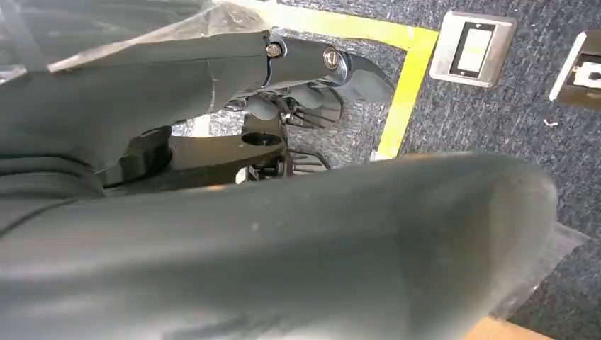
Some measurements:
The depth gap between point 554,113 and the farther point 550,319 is one hundred twenty-five millimetres.
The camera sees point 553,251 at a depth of five hundred fifty-eight millimetres.
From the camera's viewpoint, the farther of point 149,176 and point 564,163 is point 564,163.
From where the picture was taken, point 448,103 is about five hundred forty-one millimetres away.
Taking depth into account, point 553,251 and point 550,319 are one hundred sixty-eight millimetres apart.
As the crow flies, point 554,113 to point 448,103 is one hundred sixty-one millimetres.
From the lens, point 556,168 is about five hundred twelve millimetres away.
